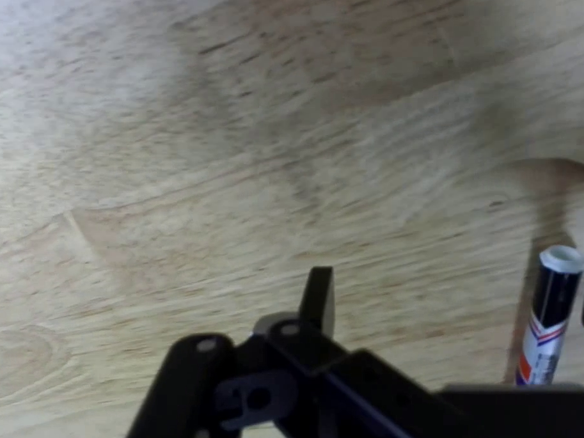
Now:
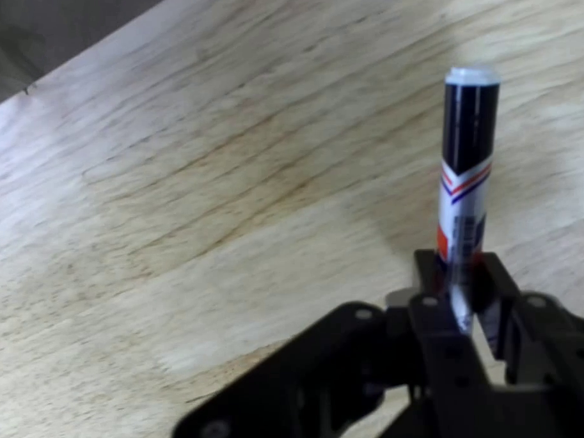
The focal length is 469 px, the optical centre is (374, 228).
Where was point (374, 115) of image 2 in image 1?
out of view
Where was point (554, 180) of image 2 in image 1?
out of view
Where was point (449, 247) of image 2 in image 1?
moved
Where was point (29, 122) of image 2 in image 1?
out of view
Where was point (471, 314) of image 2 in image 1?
moved
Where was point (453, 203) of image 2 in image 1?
moved
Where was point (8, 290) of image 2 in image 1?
out of view
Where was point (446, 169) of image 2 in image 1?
moved
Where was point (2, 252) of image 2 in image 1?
out of view
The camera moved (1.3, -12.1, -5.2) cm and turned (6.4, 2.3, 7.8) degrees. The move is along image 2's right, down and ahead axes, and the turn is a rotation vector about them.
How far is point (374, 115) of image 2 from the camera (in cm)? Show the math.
In image 1: out of view, so can't triangulate
Depth by eye: about 17.3 cm
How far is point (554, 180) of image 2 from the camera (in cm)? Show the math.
In image 1: out of view, so can't triangulate
Depth by eye: about 17.8 cm
